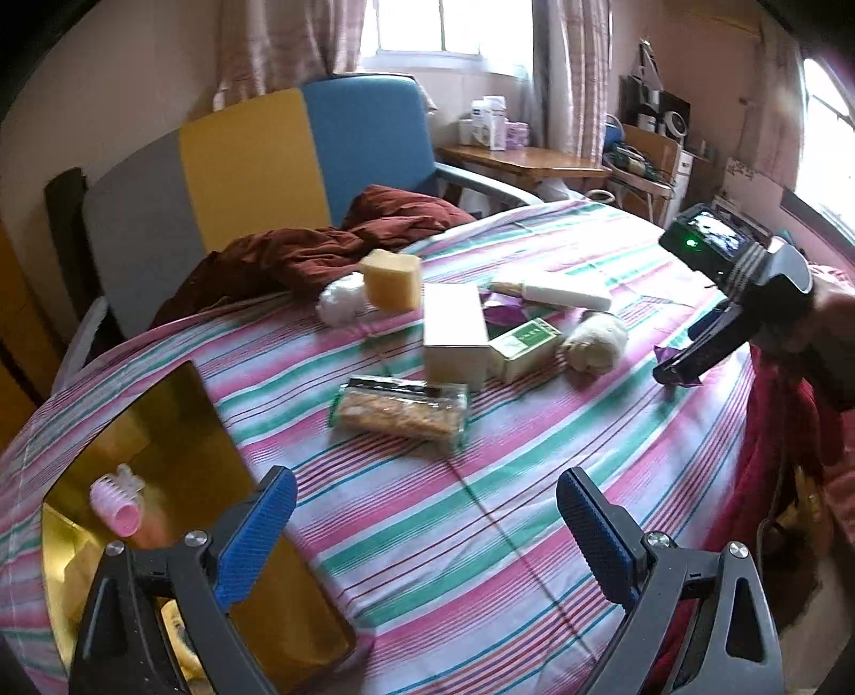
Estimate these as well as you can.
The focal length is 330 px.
tall white box pixel: (455, 332)
the white fluffy wad @ (342, 299) measured width: 57 millimeters.
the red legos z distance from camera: Not in the image.
